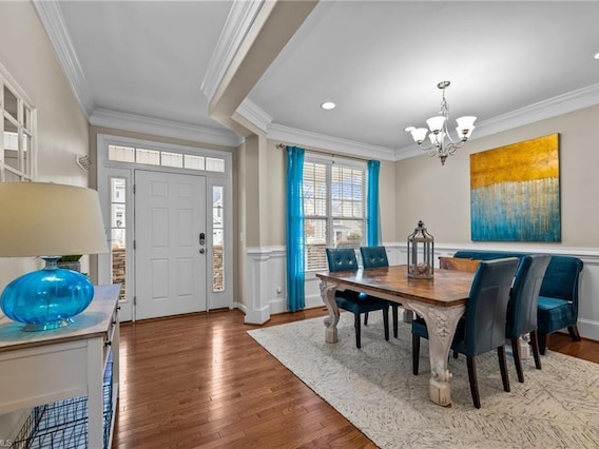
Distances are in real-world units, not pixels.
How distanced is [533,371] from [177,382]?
9.52 feet

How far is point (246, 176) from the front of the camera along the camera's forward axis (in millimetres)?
4034

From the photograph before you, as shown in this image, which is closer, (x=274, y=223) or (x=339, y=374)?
(x=339, y=374)

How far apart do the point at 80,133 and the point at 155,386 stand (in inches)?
105

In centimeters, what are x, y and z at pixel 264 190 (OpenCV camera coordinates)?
(-47, -46, 398)

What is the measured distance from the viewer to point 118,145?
3.86m

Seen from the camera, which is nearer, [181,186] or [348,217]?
[181,186]

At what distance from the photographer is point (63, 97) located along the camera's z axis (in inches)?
98.2

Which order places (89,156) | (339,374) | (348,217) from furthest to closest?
(348,217)
(89,156)
(339,374)

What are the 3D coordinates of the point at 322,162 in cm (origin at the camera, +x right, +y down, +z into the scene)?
(38, -101, 477)

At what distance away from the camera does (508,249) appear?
3.77 m

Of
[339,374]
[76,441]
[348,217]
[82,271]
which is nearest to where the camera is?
[76,441]

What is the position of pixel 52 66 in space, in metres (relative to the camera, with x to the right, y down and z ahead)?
(-1.80, -1.15, 2.17)

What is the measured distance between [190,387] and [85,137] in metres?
3.04

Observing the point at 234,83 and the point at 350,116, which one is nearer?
the point at 234,83

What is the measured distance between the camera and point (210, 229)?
4409 millimetres

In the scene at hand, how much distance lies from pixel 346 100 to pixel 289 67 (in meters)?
0.94

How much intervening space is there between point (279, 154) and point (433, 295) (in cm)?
302

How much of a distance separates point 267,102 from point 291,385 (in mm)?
2939

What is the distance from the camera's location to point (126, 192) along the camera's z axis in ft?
12.8

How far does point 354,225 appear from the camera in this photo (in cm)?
513

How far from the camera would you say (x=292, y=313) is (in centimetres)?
425

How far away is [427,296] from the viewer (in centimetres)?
201
